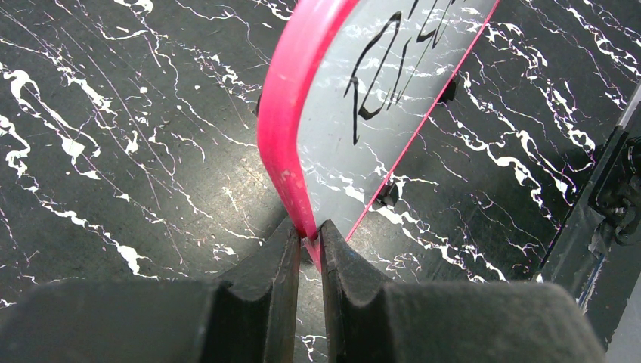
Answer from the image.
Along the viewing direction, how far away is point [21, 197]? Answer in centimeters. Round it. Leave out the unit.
27
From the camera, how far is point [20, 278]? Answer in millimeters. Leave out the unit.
260
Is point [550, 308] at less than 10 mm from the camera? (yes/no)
No
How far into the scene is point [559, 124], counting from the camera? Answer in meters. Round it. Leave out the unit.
0.42
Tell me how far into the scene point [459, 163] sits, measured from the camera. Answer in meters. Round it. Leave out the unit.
0.37
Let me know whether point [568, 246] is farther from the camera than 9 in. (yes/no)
Yes
